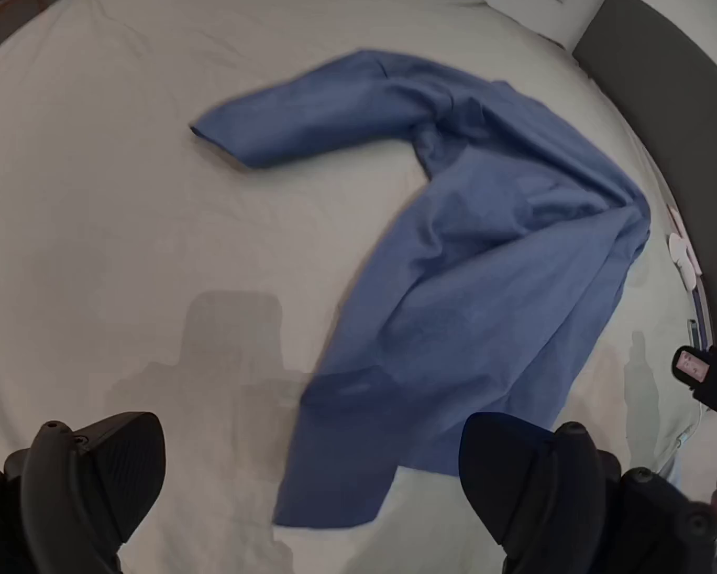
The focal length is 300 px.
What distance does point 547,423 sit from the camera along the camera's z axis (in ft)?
0.561

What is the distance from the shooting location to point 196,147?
18.2 cm

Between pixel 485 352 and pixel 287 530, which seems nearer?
pixel 287 530

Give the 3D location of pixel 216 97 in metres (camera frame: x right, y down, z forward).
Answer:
(-0.119, -0.167, 0.205)

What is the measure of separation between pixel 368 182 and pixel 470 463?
0.610 ft

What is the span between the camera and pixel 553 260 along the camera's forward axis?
0.216m

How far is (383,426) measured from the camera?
0.153 m

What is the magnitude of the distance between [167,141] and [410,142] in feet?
0.664

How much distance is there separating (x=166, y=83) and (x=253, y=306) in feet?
0.798

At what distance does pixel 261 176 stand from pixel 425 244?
0.392ft

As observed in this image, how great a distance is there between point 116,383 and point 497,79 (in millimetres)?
574

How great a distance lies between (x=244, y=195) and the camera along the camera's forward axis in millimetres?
179

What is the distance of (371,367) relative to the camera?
16.0 centimetres

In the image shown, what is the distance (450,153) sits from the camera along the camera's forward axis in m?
0.244

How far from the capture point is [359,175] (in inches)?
8.25

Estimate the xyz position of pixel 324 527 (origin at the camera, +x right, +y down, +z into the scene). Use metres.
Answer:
(-0.012, 0.131, 0.128)

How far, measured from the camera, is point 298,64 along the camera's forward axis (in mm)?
250

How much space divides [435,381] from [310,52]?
34.5 centimetres

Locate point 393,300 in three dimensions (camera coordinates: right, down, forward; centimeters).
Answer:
(2.0, 0.8, 17.3)

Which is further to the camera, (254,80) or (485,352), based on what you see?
(254,80)

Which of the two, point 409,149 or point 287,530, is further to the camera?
point 409,149
